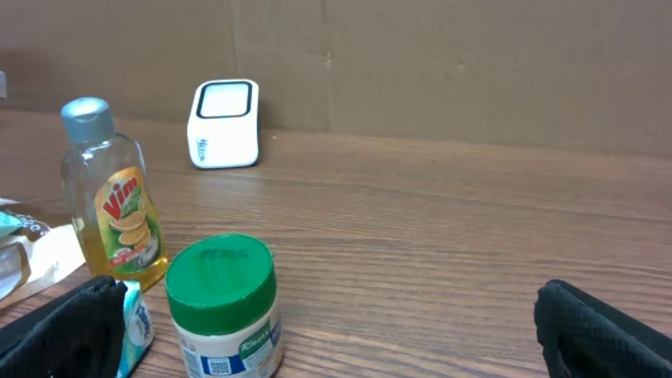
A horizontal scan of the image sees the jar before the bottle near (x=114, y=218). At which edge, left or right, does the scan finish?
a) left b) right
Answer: a
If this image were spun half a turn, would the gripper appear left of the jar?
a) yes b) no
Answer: a
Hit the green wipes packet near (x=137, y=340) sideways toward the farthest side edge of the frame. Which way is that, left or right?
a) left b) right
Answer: b
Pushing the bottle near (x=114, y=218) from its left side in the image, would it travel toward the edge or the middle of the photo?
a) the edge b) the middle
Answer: b
